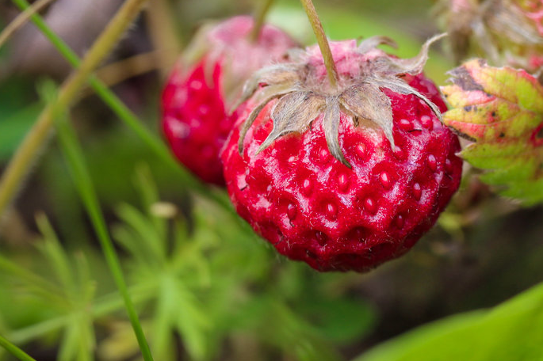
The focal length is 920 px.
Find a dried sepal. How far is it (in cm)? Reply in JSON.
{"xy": [336, 101], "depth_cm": 5.2}
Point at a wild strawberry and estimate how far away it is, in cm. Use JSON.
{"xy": [342, 157], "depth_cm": 5.1}
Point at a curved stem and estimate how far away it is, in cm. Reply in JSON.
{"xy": [63, 103], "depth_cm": 6.2}
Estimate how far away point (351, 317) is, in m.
0.074
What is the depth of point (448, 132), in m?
0.055
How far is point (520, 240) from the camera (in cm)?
8.7
